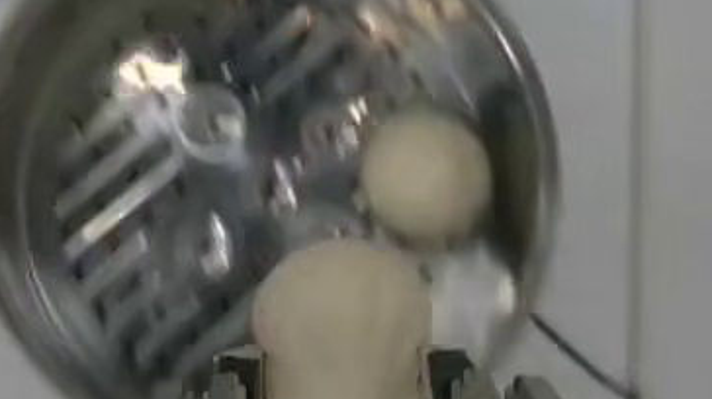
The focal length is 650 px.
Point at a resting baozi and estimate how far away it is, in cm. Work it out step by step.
Position in the image: (423, 177)
Edges: (370, 141), (484, 213)
Size in pixels = sqrt((484 - 370)**2 + (213 - 141)**2) = 135 px
True size ~ 7.6 cm
Depth = focal length * true size / size in pixels = 650 * 7.6 / 135 = 36.6 cm
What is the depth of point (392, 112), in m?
0.388
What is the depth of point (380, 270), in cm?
23.4
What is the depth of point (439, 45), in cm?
38.1
